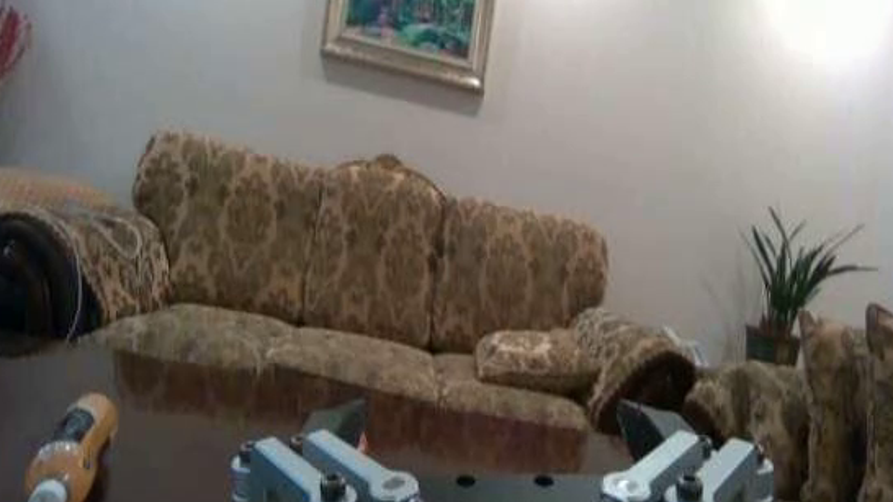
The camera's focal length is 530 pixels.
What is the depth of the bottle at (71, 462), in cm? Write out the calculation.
Real size ~ 6.7 cm
Endpoints: (41, 447), (96, 474)
Size in pixels = sqrt((96 - 41)**2 + (474 - 447)**2) = 61 px
Distance = focal length * real size / size in pixels = 530 * 6.7 / 61 = 58.2 cm
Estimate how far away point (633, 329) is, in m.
1.90
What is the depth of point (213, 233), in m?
2.18
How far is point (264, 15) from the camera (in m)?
2.51
